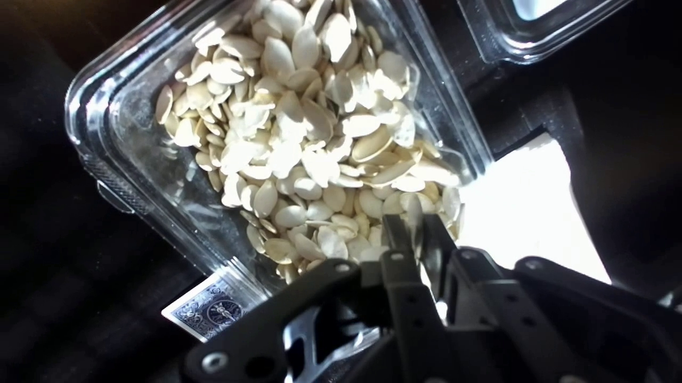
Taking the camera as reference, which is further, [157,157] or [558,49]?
[558,49]

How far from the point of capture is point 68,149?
22.2cm

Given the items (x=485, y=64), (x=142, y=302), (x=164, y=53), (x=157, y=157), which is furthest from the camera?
(x=142, y=302)

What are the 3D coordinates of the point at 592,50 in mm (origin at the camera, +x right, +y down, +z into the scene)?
(147, -85, 231)

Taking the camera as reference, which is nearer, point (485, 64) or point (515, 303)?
point (515, 303)

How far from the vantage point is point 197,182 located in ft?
0.657

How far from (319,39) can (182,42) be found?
55mm

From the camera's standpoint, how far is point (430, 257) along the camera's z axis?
15.2 centimetres

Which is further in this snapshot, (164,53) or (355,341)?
(164,53)

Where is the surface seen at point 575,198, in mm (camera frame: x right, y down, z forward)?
(167, 3, 282)

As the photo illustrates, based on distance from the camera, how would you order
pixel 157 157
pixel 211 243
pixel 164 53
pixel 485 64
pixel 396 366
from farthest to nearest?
pixel 485 64, pixel 211 243, pixel 157 157, pixel 164 53, pixel 396 366

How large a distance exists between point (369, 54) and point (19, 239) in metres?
0.245

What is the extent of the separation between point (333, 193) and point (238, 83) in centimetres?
6.9

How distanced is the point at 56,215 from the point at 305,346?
0.719 ft

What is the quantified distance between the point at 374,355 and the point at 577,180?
0.248m

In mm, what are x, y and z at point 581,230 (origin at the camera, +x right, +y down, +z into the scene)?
(176, 27, 291)

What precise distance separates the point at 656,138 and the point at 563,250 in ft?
0.326

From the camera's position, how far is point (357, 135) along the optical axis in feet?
0.582

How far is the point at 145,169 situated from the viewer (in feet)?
0.587

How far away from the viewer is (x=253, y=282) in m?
0.221

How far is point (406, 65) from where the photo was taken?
6.60 inches

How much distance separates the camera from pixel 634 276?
0.327 meters

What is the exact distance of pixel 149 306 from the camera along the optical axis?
0.285 m
